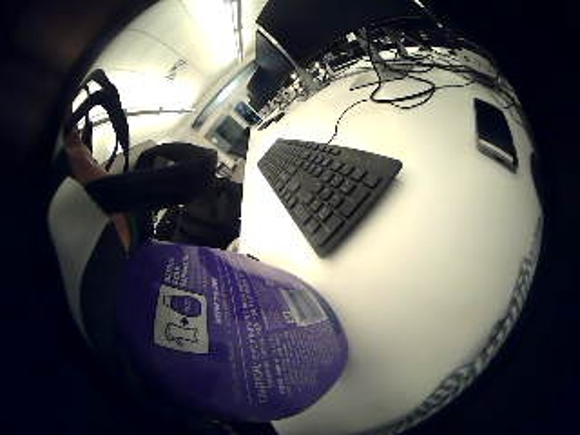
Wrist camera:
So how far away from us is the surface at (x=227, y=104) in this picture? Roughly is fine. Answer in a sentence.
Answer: The distance from the camera to the surface at (x=227, y=104) is 319 cm.
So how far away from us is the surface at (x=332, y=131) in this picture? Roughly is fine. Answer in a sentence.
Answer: The distance from the camera to the surface at (x=332, y=131) is 29 cm.
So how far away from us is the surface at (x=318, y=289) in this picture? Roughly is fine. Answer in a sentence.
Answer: The distance from the camera to the surface at (x=318, y=289) is 13 cm.
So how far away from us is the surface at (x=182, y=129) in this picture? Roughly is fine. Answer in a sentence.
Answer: The distance from the camera to the surface at (x=182, y=129) is 340 cm.
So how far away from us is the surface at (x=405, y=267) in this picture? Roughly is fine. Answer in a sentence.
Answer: The distance from the camera to the surface at (x=405, y=267) is 9 cm.
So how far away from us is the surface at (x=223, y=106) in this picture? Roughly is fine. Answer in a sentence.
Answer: The distance from the camera to the surface at (x=223, y=106) is 322 cm.
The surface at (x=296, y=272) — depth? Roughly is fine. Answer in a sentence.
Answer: The surface at (x=296, y=272) sits 16 cm from the camera.
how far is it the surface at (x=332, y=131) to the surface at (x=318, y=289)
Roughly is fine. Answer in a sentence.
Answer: As the crow flies, the surface at (x=332, y=131) to the surface at (x=318, y=289) is 31 cm.
